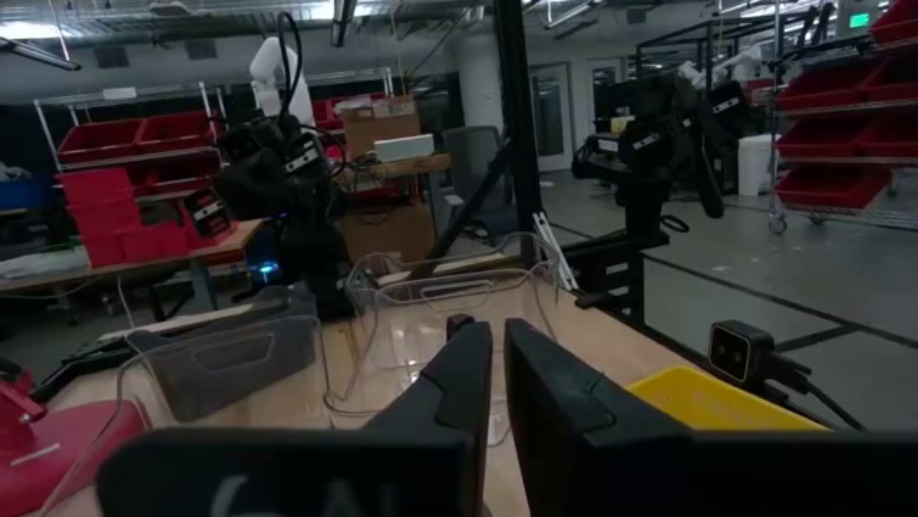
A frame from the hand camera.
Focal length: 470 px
Query: End effector frame, image vertical: up or down toward the basket seen at <712, 407>?
Result: Down.
Query: How far in front of the end effector tip, along its axis, is the basket seen at <712, 407>? In mm, please.
Result: 192 mm.
Query: Relative to the hand, does the basket seen at <712, 407> fall on the left or right?
Result: Right.
